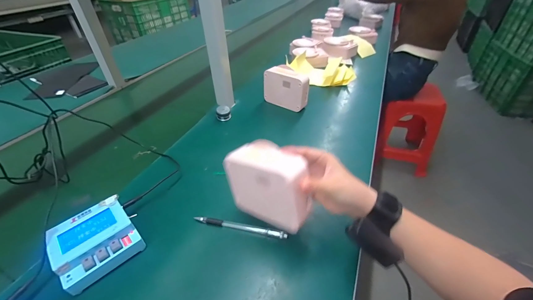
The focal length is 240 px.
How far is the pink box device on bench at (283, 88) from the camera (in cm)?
68.4
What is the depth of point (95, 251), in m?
0.335
